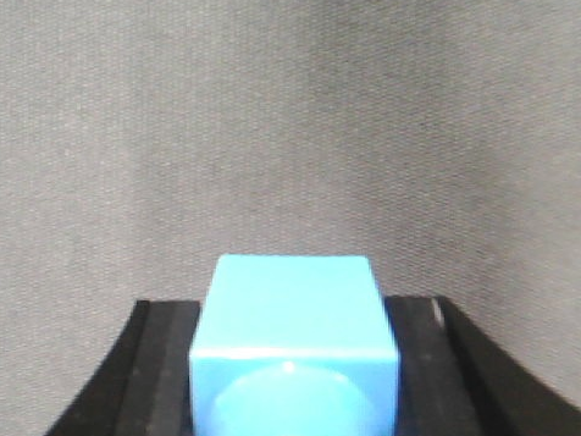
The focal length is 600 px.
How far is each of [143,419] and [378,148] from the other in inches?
6.25

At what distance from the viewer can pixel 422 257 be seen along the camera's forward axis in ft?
0.745

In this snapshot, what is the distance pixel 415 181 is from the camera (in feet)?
0.735

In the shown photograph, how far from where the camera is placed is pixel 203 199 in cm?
23.4

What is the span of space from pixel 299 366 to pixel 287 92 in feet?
0.510

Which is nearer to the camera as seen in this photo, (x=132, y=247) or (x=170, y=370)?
(x=170, y=370)

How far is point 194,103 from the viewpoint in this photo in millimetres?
230

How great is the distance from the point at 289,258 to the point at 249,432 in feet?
0.139

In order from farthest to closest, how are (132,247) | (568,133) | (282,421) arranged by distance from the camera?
(132,247), (568,133), (282,421)

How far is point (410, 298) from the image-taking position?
0.361 feet

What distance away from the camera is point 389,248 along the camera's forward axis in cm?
22.8

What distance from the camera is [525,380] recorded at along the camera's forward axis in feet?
0.282

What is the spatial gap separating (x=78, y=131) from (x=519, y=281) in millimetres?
176

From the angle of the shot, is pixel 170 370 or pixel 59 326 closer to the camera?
pixel 170 370

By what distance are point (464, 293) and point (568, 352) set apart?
0.137 feet

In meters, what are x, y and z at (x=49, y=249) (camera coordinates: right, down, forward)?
(-0.096, 0.013, 0.243)

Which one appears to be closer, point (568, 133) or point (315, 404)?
point (315, 404)

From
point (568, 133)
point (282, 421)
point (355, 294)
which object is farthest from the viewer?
point (568, 133)

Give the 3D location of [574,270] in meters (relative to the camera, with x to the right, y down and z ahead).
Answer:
(0.102, 0.019, 0.221)

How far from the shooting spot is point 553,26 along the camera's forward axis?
0.698ft

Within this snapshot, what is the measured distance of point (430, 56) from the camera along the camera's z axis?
0.218 m

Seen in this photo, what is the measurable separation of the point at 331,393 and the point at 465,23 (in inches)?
6.78

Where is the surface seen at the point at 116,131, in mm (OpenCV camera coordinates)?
(-68, -34, 235)
